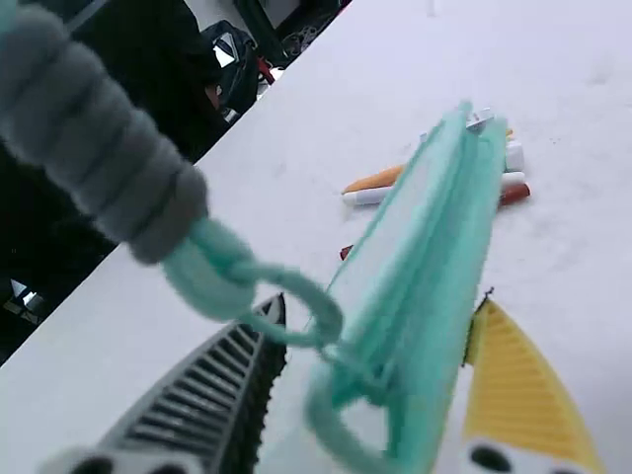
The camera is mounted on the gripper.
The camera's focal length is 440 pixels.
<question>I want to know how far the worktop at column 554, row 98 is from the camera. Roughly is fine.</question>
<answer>roughly 344 millimeters</answer>
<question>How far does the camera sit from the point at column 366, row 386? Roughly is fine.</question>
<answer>roughly 102 millimeters</answer>
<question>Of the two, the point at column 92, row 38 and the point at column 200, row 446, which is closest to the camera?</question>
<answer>the point at column 200, row 446</answer>
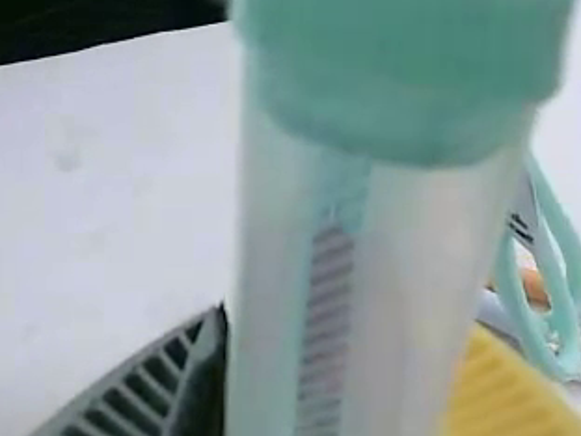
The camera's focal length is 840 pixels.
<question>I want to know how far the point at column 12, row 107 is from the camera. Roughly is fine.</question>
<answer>roughly 422 millimeters</answer>
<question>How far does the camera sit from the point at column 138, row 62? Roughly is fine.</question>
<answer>roughly 456 millimeters</answer>
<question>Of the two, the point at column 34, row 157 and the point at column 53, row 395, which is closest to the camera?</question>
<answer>the point at column 53, row 395</answer>
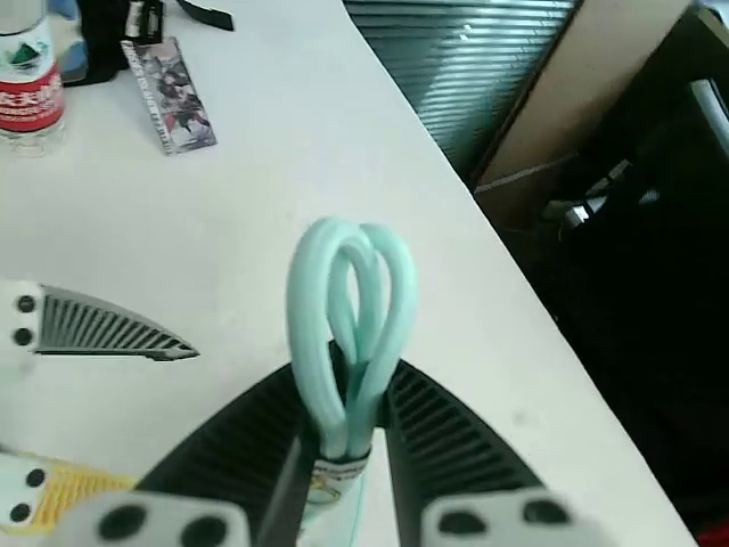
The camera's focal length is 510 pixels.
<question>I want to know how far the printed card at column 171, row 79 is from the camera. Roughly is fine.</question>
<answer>roughly 463 millimeters</answer>
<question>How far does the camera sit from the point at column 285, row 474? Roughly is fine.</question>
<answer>roughly 90 millimeters</answer>
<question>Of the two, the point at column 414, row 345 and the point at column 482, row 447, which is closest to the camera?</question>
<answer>the point at column 482, row 447</answer>
